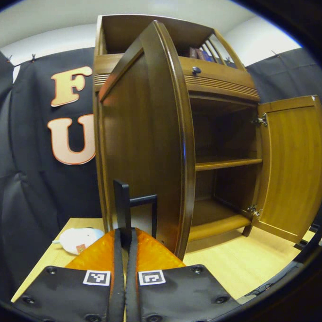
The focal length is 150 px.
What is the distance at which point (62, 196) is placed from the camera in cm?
77.4

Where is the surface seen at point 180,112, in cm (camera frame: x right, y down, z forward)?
(1.7, -4.2, 11.1)

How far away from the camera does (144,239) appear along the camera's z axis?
11.0 centimetres

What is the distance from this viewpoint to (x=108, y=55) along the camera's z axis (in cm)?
30.3

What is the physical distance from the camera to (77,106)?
0.713 m

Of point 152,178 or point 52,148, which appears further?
point 52,148

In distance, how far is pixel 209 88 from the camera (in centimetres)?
36.6

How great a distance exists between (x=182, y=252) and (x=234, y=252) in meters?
0.505

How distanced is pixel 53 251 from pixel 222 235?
0.720m

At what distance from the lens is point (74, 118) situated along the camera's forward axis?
2.348 feet

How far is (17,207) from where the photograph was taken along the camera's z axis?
507 millimetres

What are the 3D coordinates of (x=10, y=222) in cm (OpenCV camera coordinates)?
(-76.4, 39.0, 43.3)

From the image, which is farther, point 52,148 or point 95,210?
point 95,210

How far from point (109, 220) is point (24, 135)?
0.789 metres

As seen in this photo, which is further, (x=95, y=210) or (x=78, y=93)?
(x=95, y=210)

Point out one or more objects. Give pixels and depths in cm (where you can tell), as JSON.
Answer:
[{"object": "pale wood floor", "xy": [248, 262]}, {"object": "shoe cabinet", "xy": [224, 82], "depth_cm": 38.2}]

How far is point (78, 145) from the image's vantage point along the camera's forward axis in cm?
74.7

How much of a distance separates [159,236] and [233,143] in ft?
1.948
